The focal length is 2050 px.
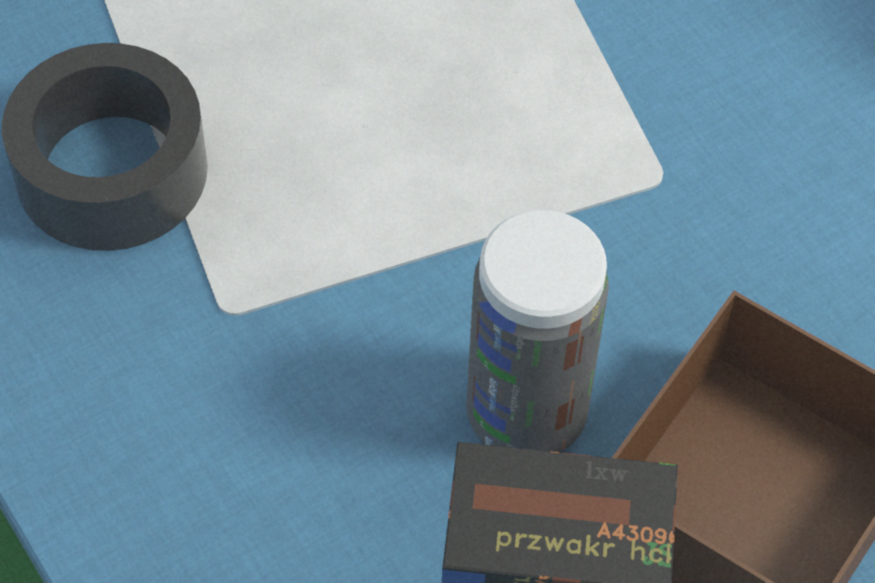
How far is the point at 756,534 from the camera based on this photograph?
1.056m

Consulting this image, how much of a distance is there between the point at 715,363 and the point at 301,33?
324mm

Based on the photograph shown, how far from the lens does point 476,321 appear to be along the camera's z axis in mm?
995

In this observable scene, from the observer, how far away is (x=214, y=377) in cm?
110.3

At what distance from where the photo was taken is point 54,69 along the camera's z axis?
3.762 feet

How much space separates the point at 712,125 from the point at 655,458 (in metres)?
0.225

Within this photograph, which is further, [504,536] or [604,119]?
[604,119]

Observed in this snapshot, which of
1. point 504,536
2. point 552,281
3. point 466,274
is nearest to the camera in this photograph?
point 504,536

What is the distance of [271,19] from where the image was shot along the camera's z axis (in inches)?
48.40

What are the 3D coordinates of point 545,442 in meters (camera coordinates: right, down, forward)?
(0.056, 0.078, 1.058)

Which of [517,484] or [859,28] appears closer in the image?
[517,484]

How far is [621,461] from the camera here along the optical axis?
0.877 metres

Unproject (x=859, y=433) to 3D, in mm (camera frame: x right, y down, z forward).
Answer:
(223, 75, 1081)

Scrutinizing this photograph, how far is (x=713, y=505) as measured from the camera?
1.064 metres

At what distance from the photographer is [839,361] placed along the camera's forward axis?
1042 millimetres

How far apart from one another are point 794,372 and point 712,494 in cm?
7.8

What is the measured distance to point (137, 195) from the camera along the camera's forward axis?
1.104 m

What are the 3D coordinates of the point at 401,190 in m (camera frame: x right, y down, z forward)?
(-0.021, -0.057, 1.165)

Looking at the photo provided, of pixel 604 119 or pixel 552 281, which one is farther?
pixel 604 119

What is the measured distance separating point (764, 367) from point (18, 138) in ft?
1.390

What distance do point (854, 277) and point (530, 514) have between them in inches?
13.99

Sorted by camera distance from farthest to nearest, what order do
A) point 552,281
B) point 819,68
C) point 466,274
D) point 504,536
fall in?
point 819,68
point 466,274
point 552,281
point 504,536

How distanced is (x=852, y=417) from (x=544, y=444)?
0.537 feet
